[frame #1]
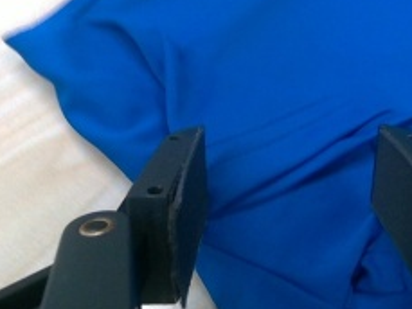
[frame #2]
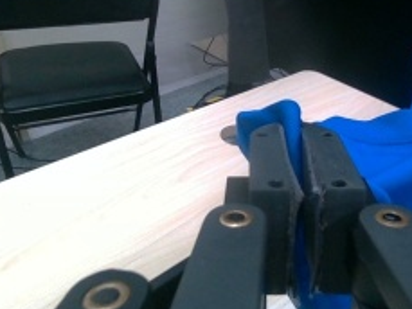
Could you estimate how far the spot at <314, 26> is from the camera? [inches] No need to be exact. 53
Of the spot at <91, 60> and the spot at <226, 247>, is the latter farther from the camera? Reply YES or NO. NO
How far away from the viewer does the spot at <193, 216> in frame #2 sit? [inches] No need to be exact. 16
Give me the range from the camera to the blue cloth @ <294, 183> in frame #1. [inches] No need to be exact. 4
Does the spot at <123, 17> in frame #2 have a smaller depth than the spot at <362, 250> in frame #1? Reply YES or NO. NO
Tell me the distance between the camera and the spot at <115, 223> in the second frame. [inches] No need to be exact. 15
